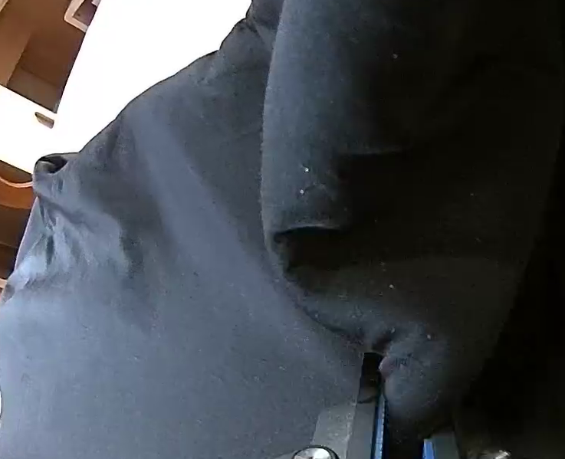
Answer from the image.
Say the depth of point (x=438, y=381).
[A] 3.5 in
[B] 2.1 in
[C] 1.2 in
A
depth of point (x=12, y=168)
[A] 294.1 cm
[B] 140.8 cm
B
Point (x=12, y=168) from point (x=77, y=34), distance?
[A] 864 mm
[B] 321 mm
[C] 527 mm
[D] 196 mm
A
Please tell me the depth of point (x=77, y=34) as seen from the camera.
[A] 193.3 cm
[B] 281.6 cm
A
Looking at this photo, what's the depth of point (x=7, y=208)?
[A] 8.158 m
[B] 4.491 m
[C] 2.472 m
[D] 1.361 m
D
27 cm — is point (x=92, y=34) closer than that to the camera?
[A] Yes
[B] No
B
